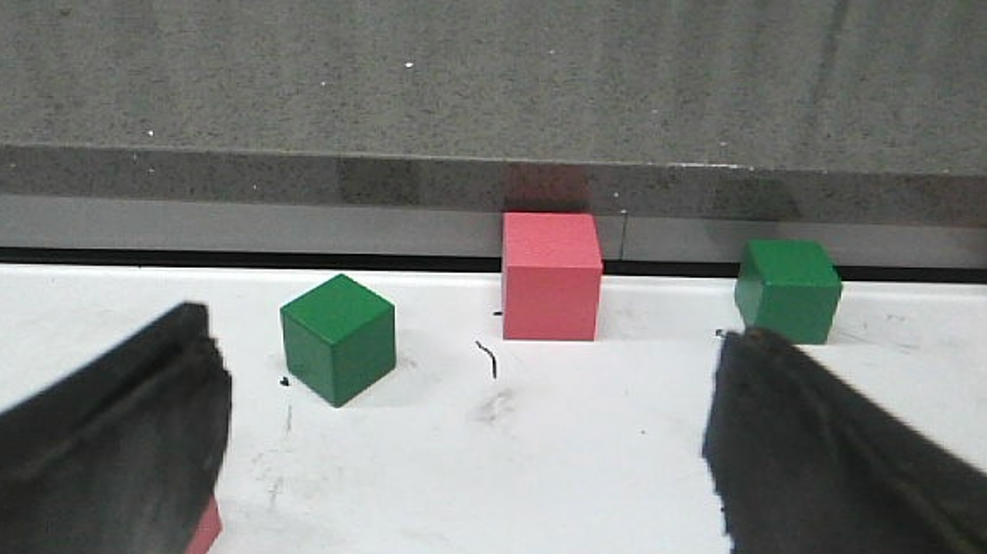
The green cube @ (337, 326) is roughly 71 millimeters across.
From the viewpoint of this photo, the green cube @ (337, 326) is 473 millimeters away.
